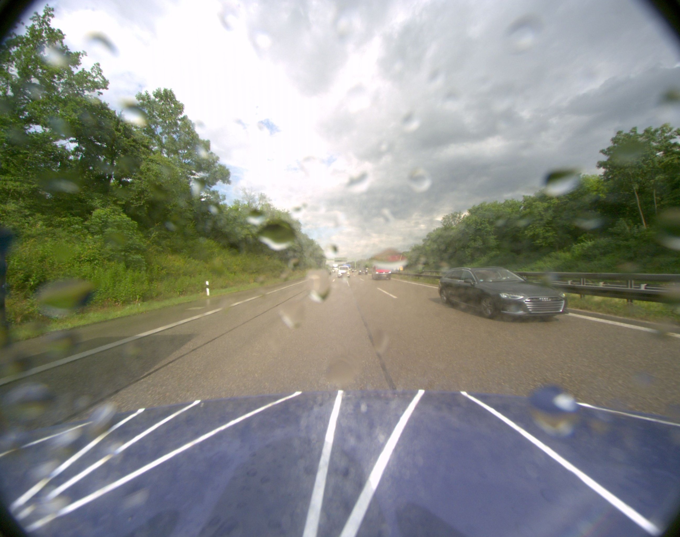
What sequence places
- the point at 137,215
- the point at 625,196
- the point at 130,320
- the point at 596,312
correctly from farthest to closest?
the point at 625,196 > the point at 137,215 > the point at 130,320 > the point at 596,312

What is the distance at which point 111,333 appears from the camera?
6901 millimetres

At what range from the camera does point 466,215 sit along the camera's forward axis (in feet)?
250

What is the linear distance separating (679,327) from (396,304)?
24.0ft

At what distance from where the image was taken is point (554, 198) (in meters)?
40.1

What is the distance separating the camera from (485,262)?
57.7 meters

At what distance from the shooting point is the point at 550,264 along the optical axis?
1491 inches

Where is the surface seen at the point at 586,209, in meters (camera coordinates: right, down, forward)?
(39.98, -9.98, 38.94)

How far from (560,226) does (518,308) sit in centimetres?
4537

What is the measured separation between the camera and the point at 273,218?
44.5 meters

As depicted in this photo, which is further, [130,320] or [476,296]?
[130,320]

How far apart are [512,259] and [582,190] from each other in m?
15.2

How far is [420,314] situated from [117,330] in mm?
9524

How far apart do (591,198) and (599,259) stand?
15.8 meters

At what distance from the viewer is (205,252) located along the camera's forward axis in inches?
1026

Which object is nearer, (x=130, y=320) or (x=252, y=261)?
(x=130, y=320)

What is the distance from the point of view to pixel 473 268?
59600 millimetres

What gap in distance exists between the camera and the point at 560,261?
36.9 metres

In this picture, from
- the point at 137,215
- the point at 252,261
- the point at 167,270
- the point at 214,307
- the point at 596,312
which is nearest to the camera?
the point at 596,312

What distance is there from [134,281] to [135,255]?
241 cm

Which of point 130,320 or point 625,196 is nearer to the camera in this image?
point 130,320

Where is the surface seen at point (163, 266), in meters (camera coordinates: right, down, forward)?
(-12.81, -0.33, 17.24)

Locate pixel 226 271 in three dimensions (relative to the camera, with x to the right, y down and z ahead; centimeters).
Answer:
(-1185, 5, 2453)
